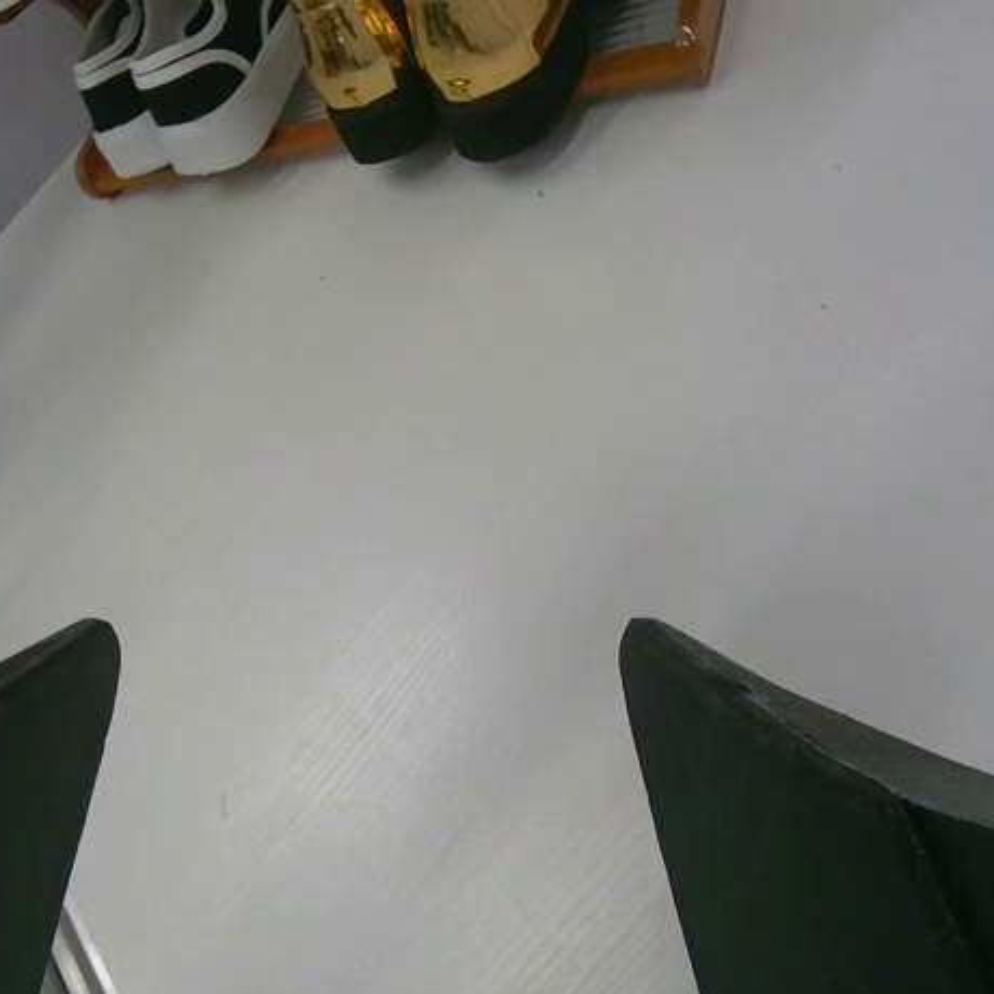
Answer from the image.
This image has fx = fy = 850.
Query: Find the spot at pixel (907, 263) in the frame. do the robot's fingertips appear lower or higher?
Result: lower
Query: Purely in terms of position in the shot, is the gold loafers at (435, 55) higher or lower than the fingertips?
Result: higher
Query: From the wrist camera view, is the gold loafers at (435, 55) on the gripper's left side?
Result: no
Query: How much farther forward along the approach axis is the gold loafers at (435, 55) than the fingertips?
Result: around 39.1 centimetres
